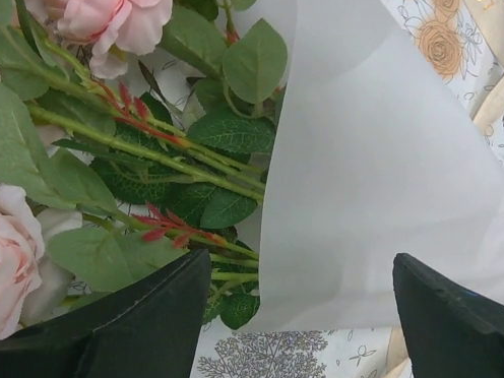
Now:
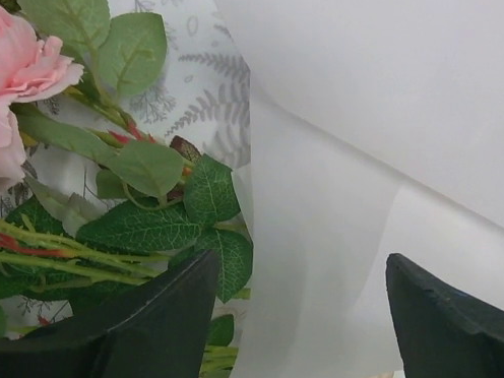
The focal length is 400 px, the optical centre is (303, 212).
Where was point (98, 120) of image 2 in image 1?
hidden
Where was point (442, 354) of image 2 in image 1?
on the gripper
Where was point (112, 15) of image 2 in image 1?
out of view
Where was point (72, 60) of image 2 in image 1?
out of view
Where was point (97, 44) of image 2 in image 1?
out of view
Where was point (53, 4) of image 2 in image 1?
out of view
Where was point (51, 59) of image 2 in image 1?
out of view
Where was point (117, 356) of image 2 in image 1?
on the gripper
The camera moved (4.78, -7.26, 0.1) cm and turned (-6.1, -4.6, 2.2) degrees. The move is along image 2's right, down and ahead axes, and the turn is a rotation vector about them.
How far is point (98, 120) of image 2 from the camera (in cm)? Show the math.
Match in image 1: hidden, so can't triangulate
Depth by eye ≈ 20.9 cm
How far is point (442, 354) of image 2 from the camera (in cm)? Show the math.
Match in image 1: it moves with the camera, so can't triangulate
Depth by eye ≈ 8.8 cm
